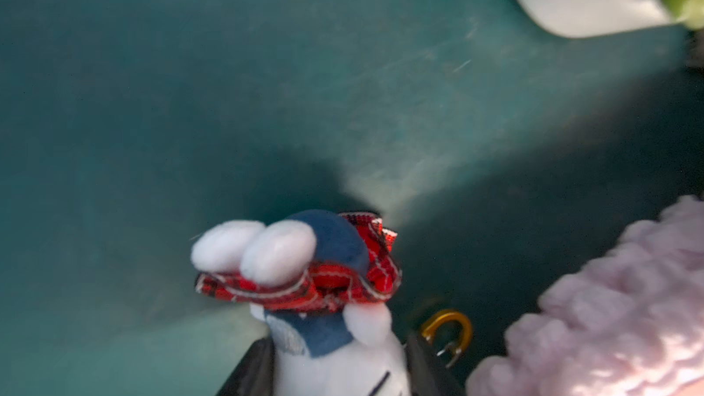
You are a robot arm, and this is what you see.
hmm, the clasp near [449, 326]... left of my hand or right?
right
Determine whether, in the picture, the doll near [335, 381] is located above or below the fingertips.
below
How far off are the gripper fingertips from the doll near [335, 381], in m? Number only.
0.02
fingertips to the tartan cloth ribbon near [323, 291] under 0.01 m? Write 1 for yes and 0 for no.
0
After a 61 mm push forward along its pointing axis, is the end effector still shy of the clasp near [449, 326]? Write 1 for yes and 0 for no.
0
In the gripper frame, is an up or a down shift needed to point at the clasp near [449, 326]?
down
